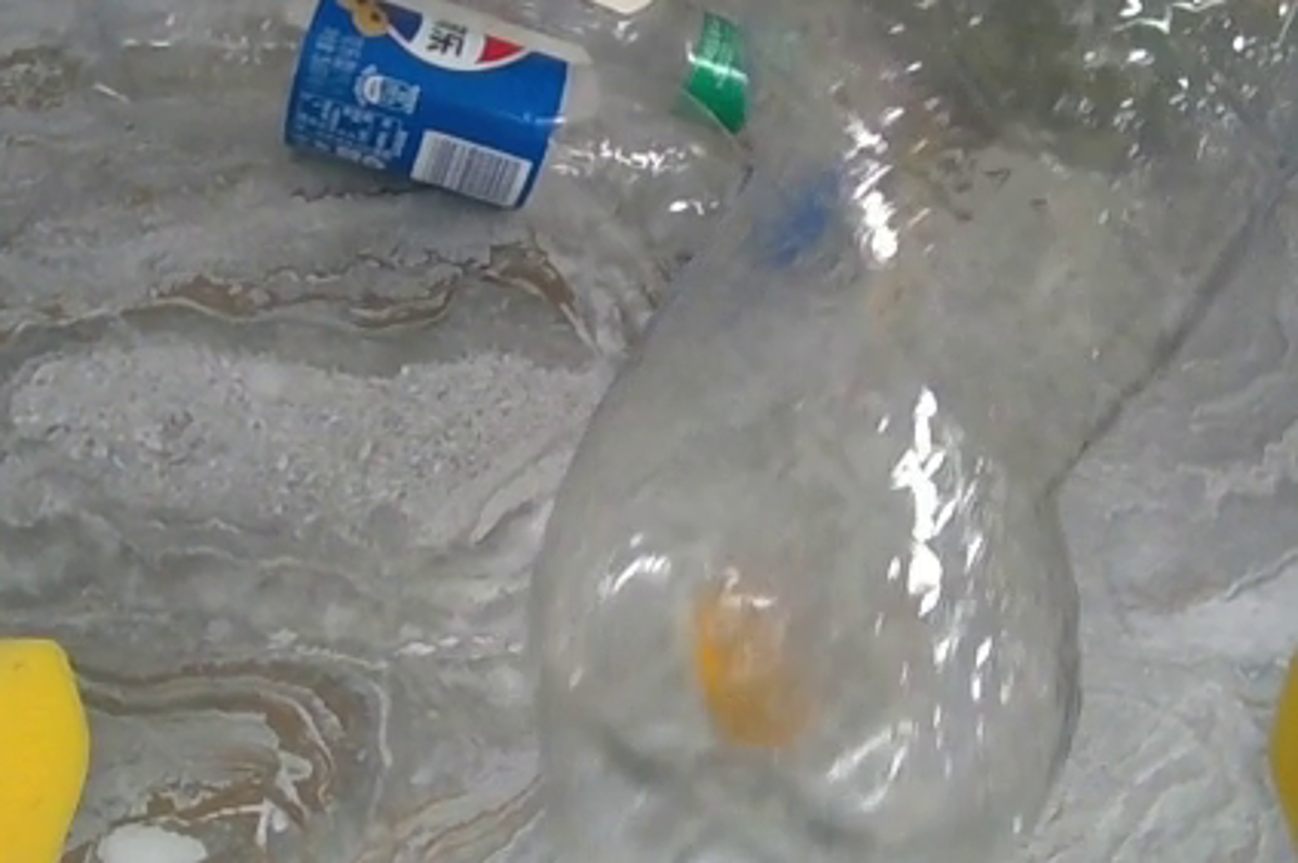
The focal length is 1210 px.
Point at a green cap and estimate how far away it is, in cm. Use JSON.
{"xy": [720, 87], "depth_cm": 42.7}
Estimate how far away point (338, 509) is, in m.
0.323
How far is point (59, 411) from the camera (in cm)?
31.3
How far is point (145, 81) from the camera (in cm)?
39.0
